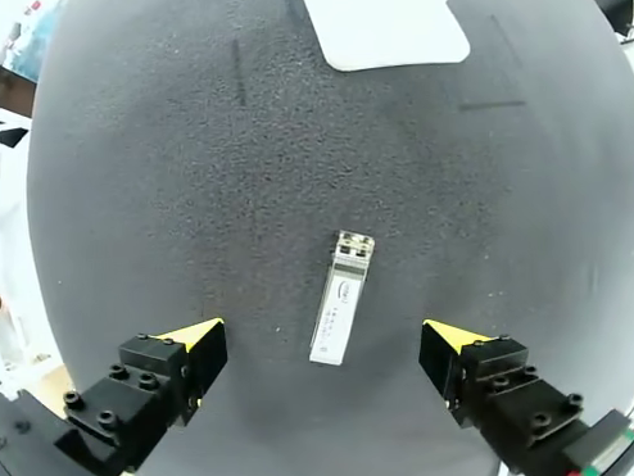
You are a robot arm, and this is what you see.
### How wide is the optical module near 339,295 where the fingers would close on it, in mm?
14 mm

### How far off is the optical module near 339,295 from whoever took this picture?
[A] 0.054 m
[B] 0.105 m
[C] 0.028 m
B

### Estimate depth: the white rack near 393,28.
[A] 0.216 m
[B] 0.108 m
B

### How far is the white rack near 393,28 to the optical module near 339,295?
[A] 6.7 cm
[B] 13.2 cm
B

